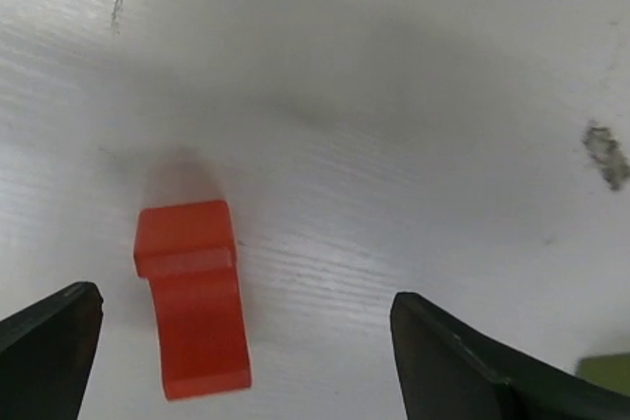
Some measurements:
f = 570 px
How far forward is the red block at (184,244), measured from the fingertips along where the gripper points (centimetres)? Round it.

Around 2 centimetres to go.

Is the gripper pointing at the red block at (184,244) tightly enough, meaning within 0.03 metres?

Yes.

